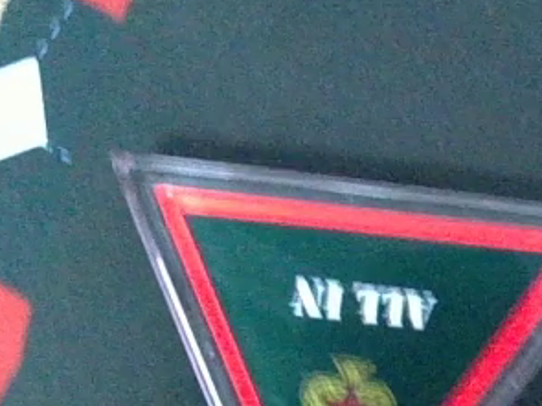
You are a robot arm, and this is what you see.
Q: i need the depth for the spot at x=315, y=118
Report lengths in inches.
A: 4.2in
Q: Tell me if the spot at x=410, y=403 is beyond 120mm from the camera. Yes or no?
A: No
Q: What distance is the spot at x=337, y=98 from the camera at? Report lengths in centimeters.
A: 10.7cm
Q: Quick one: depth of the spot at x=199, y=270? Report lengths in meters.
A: 0.102m
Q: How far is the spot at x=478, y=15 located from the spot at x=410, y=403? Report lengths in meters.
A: 0.057m
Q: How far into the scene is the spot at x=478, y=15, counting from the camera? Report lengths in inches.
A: 4.1in
